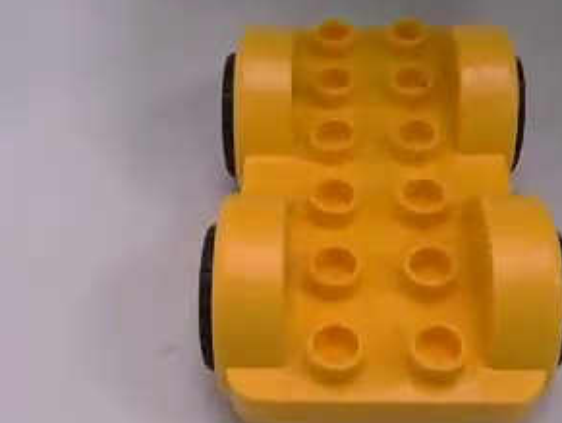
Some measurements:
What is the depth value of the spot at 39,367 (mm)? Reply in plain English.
The estimated depth of the spot at 39,367 from the camera is 145 mm.

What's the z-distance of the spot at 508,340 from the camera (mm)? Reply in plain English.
The camera is separated from the spot at 508,340 by 115 mm.

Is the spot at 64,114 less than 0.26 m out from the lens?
Yes.

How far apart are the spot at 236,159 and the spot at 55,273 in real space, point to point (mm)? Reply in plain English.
The straight-line distance between the spot at 236,159 and the spot at 55,273 is 46 mm.

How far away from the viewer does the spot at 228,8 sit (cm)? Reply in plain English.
From the viewpoint of this photo, the spot at 228,8 is 22.0 cm away.

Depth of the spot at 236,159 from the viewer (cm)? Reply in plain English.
The depth of the spot at 236,159 is 15.2 cm.

